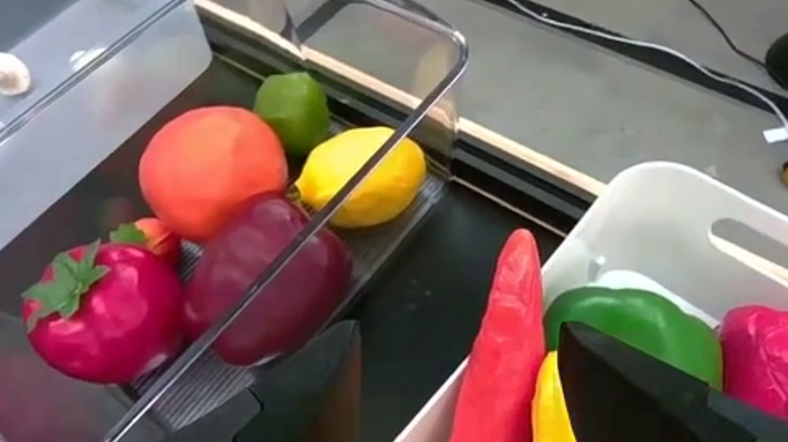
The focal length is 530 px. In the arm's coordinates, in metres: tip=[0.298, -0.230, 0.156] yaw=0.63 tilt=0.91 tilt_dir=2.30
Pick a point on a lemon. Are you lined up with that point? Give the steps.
Lemon: pixel (389, 192)
Spot straight below the gripper: (485, 436)
Error right in the picture ≈ -0.043 m
Error up in the picture ≈ 0.136 m
Picture right, in the arm's axes = (cos(yaw), sin(yaw)) = (cos(0.63), sin(0.63)) = (0.808, 0.589)
Picture up, in the arm's axes = (-sin(yaw), cos(yaw)) = (-0.589, 0.808)
Move = error right * picture right + error up * picture up = -0.043 * (0.808, 0.589) + 0.136 * (-0.589, 0.808) = (-0.115, 0.085) m
Goal = tip + move = (0.298, -0.230) + (-0.115, 0.085) = (0.183, -0.145) m
Distance to move = sqrt((-0.115)^2 + 0.085^2) = 0.143 m
Lined up (within 0.02 m)? 0.143 >= 0.02, so no
